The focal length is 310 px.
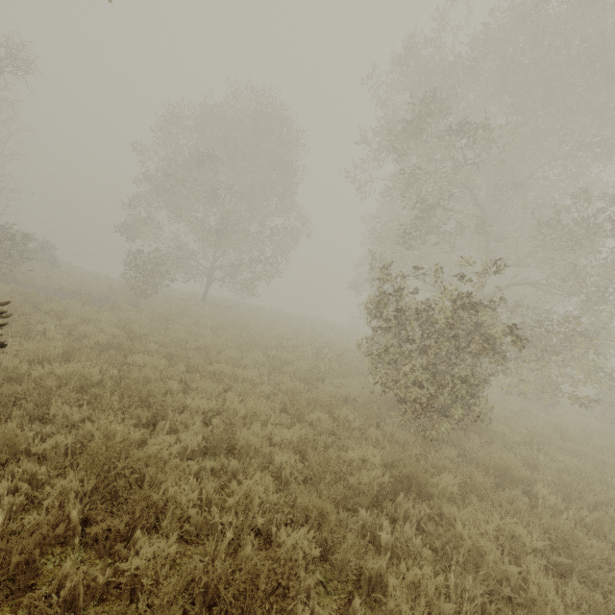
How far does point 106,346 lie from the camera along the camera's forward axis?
8.62m

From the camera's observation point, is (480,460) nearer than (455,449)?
Yes

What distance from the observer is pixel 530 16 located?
11.0m

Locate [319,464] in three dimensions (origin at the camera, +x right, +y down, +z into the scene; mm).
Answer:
(191, 2505, 4902)

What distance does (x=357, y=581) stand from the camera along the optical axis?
3.18m

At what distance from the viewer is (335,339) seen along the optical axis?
66.4ft

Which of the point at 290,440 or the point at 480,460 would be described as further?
the point at 480,460

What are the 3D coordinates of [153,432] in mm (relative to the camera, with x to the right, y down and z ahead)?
(-2571, 2090, 5125)

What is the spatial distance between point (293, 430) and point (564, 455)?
21.8 feet

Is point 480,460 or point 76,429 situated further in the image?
point 480,460

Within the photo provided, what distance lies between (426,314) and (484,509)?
362 centimetres

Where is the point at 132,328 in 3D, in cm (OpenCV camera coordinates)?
(-537, 63, 941)

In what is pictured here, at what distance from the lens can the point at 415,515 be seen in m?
3.94

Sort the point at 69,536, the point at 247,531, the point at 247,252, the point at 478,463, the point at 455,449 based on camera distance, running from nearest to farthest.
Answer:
the point at 69,536 < the point at 247,531 < the point at 478,463 < the point at 455,449 < the point at 247,252

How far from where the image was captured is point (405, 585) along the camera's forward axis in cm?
289

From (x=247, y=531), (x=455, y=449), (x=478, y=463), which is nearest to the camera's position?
(x=247, y=531)

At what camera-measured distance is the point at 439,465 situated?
5.55 meters

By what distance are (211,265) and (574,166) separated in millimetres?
21885

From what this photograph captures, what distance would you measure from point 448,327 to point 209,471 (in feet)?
16.7

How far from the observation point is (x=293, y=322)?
78.4 feet

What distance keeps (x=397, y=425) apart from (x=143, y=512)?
5.74 meters

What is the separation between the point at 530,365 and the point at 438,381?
4626 mm
